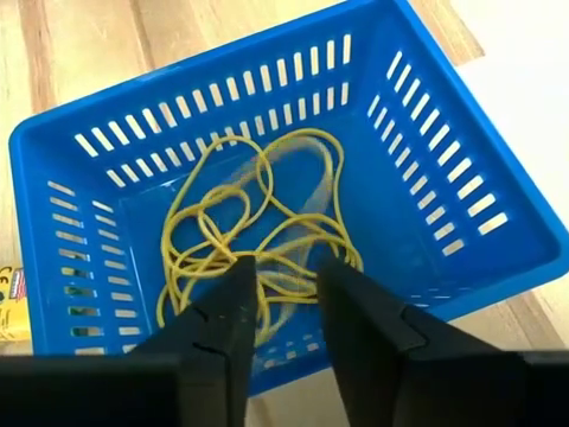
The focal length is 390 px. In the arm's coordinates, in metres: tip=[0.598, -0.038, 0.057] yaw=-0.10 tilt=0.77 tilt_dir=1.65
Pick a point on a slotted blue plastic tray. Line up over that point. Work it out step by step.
Slotted blue plastic tray: at (461, 237)
Spot straight below the gripper: (305, 304)
Offset right in the image ~ 0.059 m
Offset up in the image ~ 0.021 m
Image right, in the arm's axes = (cos(yaw), sin(yaw)) = (cos(-0.10), sin(-0.10)) = (0.995, -0.100)
Image up, in the arm's axes = (-sin(yaw), cos(yaw)) = (0.100, 0.995)
Move = offset right * image right + offset up * image up = 0.059 * (0.995, -0.100) + 0.021 * (0.100, 0.995) = (0.061, 0.015) m
Goal = tip + move = (0.598, -0.038) + (0.061, 0.015) = (0.659, -0.023) m
Distance to move = sqrt(0.061**2 + 0.015**2) = 0.063 m
Already lined up (within 0.02 m)? 0.063 >= 0.02, so no
